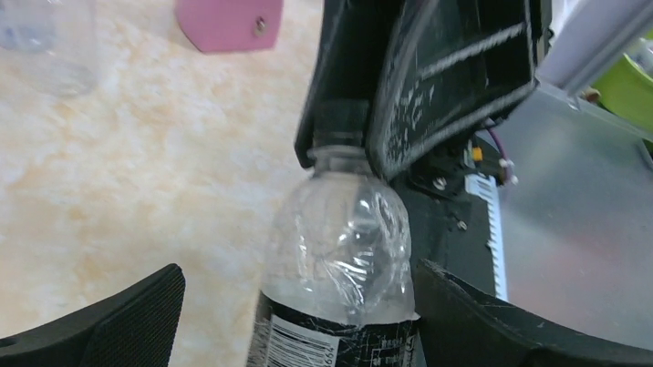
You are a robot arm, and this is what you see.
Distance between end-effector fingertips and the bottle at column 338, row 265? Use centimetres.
3.1 centimetres.
